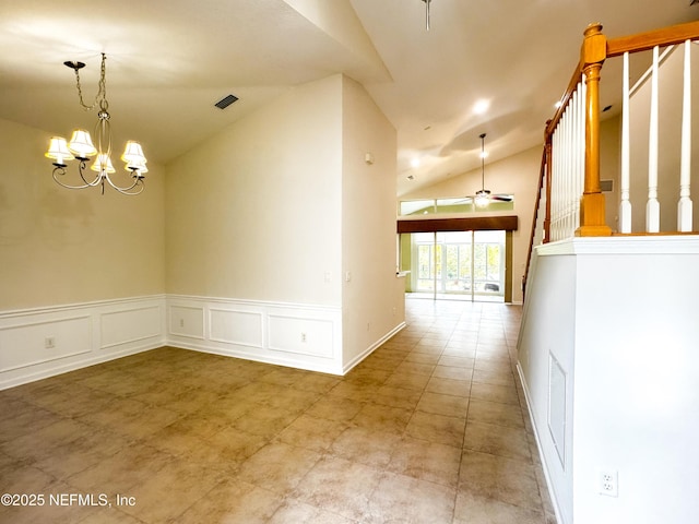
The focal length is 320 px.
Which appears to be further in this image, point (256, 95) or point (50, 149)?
point (256, 95)

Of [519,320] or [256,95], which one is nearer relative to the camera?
[256,95]

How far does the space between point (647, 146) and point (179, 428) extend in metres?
5.49

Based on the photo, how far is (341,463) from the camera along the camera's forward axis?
2297 millimetres

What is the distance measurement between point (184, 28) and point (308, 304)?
3.00 m

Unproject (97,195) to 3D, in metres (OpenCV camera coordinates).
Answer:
(-3.49, -0.91, 4.45)

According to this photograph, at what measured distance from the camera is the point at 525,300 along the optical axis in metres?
3.70

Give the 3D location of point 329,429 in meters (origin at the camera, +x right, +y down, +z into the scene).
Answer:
(-0.17, 1.43, 2.74)

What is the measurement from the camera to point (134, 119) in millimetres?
4004

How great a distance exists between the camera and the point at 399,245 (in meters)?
11.4

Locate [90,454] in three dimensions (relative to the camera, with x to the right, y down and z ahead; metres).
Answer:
(-1.95, 1.45, 2.41)

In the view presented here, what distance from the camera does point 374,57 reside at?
151 inches

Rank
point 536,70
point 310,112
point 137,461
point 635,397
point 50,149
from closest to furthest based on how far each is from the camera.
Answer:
1. point 635,397
2. point 137,461
3. point 50,149
4. point 310,112
5. point 536,70

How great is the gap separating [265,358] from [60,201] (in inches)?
129

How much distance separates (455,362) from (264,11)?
4418mm

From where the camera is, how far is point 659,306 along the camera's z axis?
4.74ft

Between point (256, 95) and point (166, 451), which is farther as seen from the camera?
point (256, 95)

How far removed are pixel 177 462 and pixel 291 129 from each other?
3.68 meters

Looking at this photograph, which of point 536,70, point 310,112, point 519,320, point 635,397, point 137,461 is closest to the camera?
point 635,397

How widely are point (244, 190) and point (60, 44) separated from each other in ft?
7.29

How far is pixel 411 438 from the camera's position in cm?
261

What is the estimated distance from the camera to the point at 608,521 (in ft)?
4.99

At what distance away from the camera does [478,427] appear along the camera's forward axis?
9.07 feet
